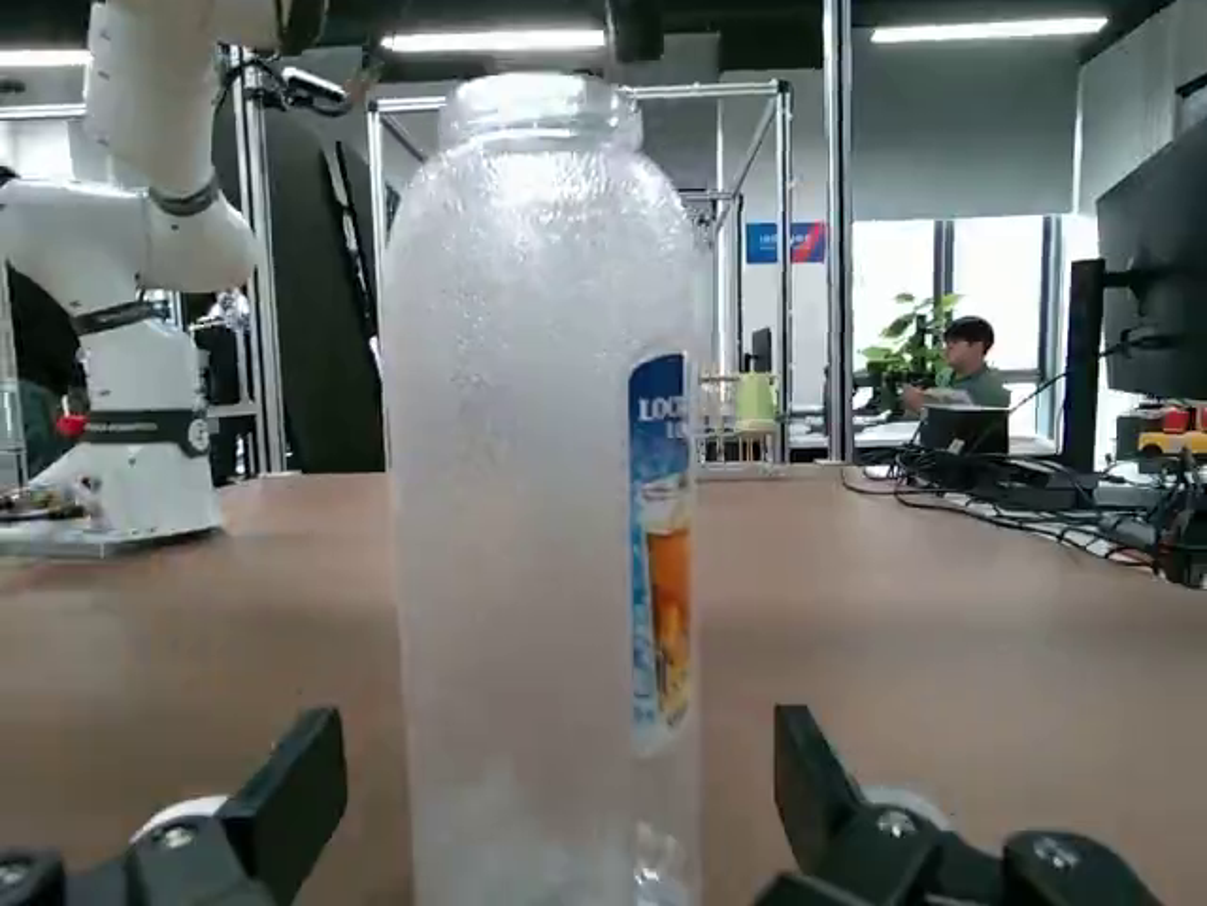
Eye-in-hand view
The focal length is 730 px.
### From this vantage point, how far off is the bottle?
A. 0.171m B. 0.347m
A. 0.171m

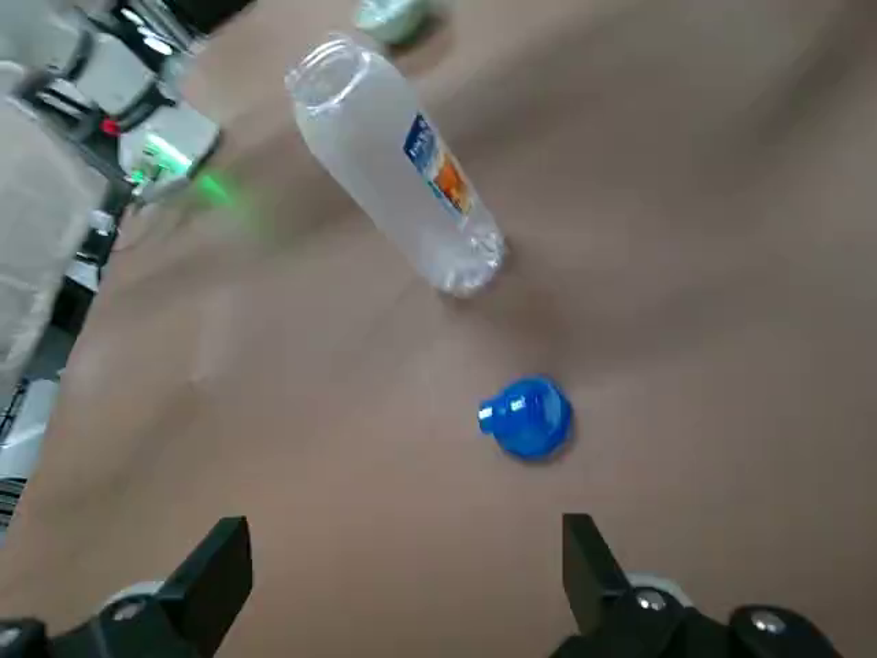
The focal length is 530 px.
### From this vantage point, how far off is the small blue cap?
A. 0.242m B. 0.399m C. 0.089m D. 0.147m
B. 0.399m

